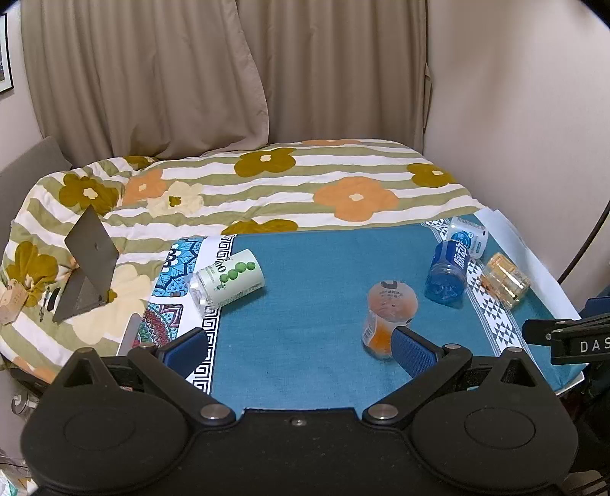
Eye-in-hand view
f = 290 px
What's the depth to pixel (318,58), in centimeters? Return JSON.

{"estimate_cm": 116.7}

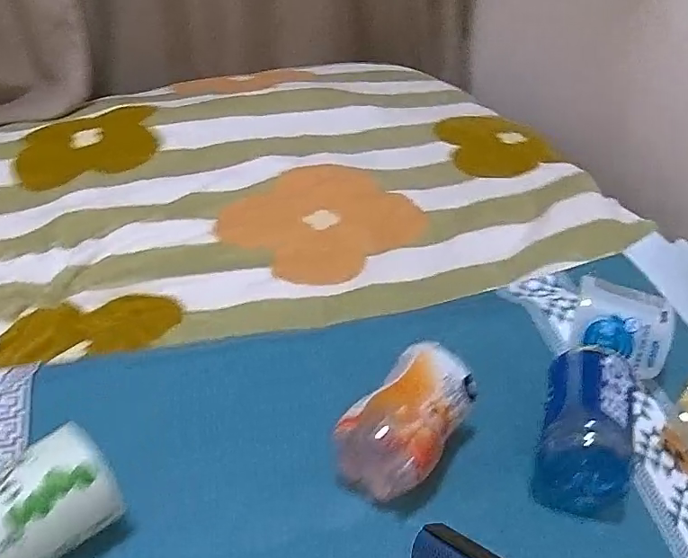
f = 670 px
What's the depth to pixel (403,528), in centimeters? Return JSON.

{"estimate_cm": 37.2}

